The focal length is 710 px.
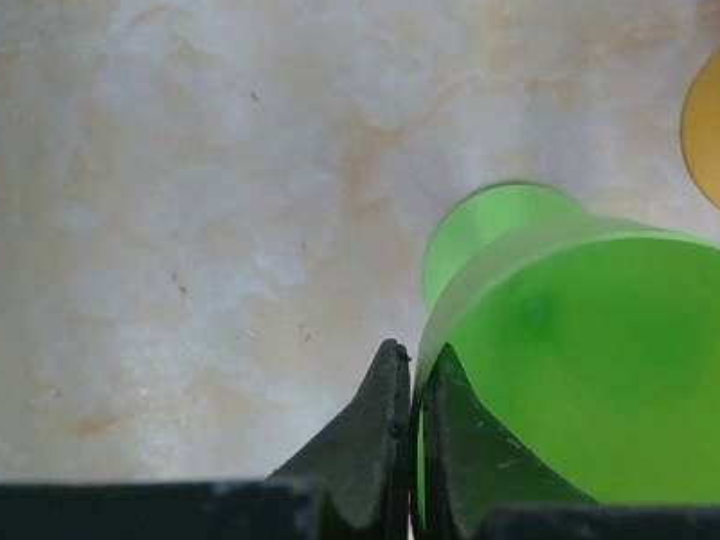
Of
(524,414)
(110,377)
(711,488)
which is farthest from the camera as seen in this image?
(110,377)

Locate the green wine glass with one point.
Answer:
[643, 360]

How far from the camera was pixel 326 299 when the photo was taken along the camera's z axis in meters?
0.285

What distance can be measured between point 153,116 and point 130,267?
0.197ft

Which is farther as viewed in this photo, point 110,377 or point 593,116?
point 110,377

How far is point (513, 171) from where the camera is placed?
27.4cm

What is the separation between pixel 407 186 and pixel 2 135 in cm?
15.7

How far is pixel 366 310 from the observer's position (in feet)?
0.934

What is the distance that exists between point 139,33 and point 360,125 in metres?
0.090

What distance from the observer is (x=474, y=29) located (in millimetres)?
266

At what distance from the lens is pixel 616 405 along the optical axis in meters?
0.183

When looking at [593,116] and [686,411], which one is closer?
[686,411]

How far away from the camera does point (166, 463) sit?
11.75 inches

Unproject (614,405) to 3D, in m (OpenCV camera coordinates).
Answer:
(0.068, 0.036, 0.183)

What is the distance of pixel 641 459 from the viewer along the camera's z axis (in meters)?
0.174

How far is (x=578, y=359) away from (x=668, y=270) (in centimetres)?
4.2

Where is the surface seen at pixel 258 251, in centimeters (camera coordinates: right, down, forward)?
(-4.0, -0.8, 28.3)

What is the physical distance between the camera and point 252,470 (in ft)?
0.976
